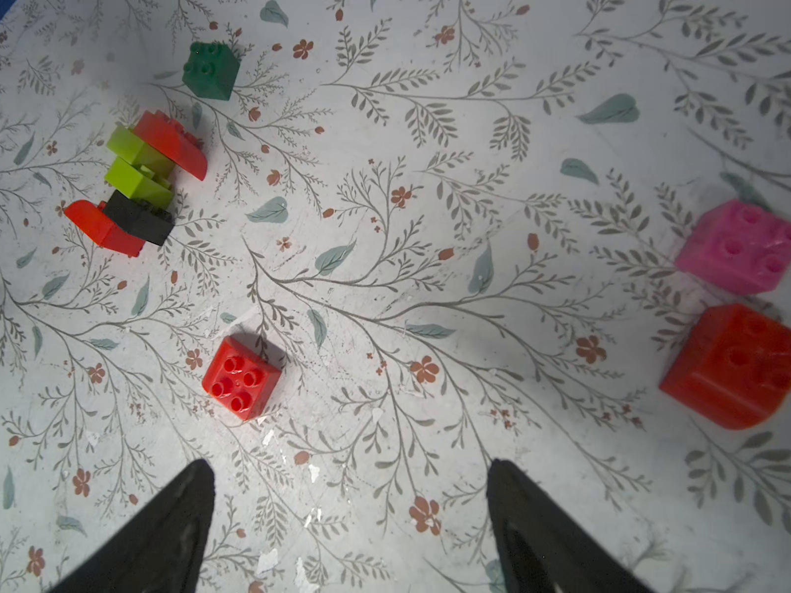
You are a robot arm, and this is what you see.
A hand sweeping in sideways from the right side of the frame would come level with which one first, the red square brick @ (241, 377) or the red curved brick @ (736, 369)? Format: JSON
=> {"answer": "the red curved brick"}
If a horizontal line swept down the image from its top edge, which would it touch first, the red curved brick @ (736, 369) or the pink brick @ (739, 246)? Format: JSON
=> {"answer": "the pink brick"}
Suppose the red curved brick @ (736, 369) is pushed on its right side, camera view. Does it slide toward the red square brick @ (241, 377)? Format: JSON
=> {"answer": "yes"}
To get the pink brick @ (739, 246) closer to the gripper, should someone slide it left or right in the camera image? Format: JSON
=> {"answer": "left"}
